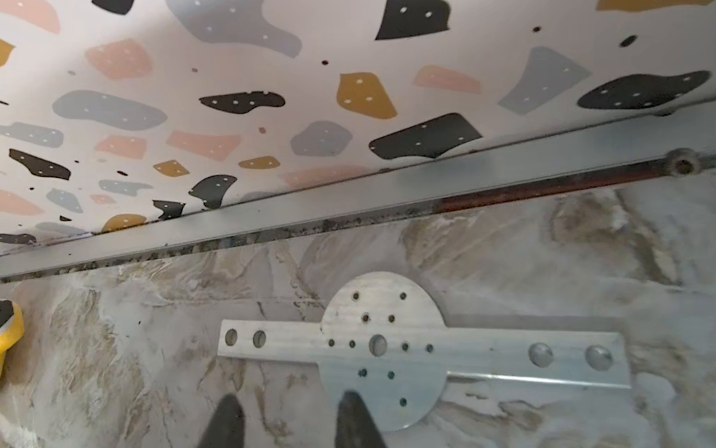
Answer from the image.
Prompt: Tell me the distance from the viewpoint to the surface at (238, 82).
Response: Around 218 millimeters

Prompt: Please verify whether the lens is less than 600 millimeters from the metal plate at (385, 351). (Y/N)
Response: Y

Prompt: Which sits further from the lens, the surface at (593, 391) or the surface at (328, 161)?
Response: The surface at (328, 161)

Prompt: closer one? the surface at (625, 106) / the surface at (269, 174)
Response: The surface at (625, 106)

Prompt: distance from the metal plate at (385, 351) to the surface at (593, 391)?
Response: Around 84 millimeters

